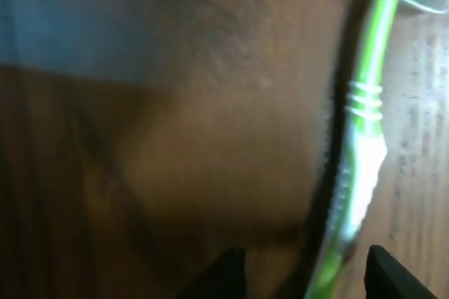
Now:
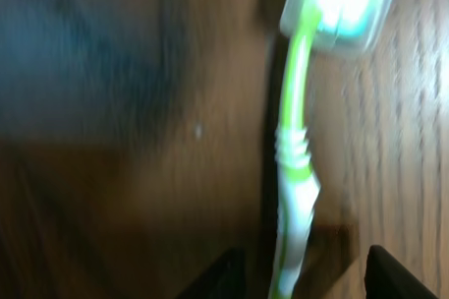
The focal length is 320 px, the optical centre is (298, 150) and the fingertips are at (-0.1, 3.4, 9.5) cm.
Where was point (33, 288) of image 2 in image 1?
[68, 239]
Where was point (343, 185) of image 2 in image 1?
[401, 149]
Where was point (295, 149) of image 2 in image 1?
[370, 102]
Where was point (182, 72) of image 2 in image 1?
[257, 17]
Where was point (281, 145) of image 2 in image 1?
[356, 94]
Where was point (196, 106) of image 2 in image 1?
[266, 54]
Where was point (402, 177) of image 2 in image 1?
out of view
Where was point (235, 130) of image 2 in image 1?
[303, 83]
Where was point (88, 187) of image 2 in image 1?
[142, 131]
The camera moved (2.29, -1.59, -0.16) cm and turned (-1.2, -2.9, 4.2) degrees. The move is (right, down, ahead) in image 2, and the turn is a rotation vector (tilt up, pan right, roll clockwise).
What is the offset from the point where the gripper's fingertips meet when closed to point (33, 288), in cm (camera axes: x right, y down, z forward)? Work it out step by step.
Match in image 1: (68, 239)
Lens distortion: small
With the camera's turn undone = (68, 239) rotated by (1.2, 2.9, -4.2) degrees = (99, 244)
Parallax in x = 99 - 33 = 66 px
Pixels from centre = 99 - 298 = -199 px
Depth = (focal length · move right - pixels from centre · move ahead) / parallax = (320 · 2.29 - (-199) · (-0.16)) / 66 = (732.8 - 31.84) / 66 = 700.96 / 66 = 10.6 cm
Right of the camera = (x - centre x) · depth / focal length = (33 - 298) · 10.6 / 320 = -8.8 cm
Down from the camera = (y - centre y) · depth / focal length = (288 - 150) · 10.6 / 320 = 4.6 cm
From the fingertips = (right, down, depth) - fingertips = (-8.8, 4.6, 10.6) - (-0.1, 3.4, 9.5) = (-8.7, 1.2, 1.1) cm
Between the fingers? no
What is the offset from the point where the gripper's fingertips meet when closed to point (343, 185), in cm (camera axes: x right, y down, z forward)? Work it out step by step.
Match in image 1: (401, 149)
Lens distortion: small
With the camera's turn undone = (401, 149) rotated by (1.2, 2.9, -4.2) degrees = (419, 134)
Parallax in x = 419 - 343 = 76 px
Pixels from centre = 419 - 298 = 121 px
Depth = (focal length · move right - pixels from centre · move ahead) / parallax = (320 · 2.29 - 121 · (-0.16)) / 76 = (732.8 - (-19.36)) / 76 = 752.16 / 76 = 9.9 cm
Right of the camera = (x - centre x) · depth / focal length = (343 - 298) · 9.9 / 320 = 1.4 cm
Down from the camera = (y - centre y) · depth / focal length = (185 - 150) · 9.9 / 320 = 1.1 cm
From the fingertips = (right, down, depth) - fingertips = (1.4, 1.1, 9.9) - (-0.1, 3.4, 9.5) = (1.5, -2.3, 0.4) cm
Between the fingers? no
